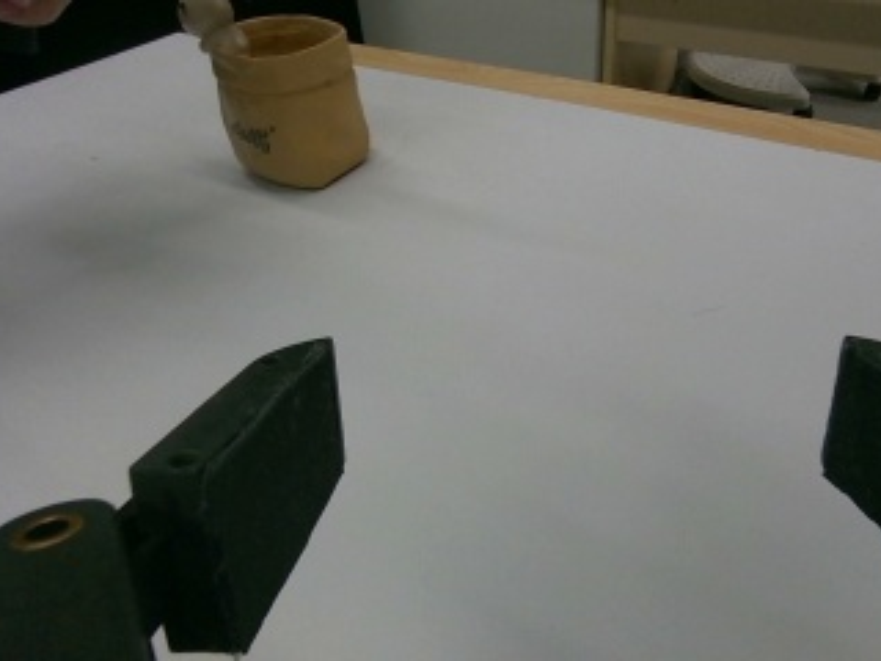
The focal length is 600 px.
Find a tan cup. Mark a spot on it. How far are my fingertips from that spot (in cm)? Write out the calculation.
Where the fingertips would meet: pixel (577, 364), depth ≈ 11.2 cm
Tan cup: pixel (290, 103), depth ≈ 31.5 cm
Forward = object depth − fingertip depth = 31.5 − 11.2 = 20.3 cm
Right of the fingertips ≈ -13.6 cm
Down from the fingertips ≈ -12.6 cm
Total distance = √(forward² + right² + down²) = √(20.3² + (-13.6)² + (-12.6)²) = 27.5 cm
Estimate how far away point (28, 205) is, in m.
0.35
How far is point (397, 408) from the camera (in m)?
0.23
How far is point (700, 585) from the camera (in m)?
0.17
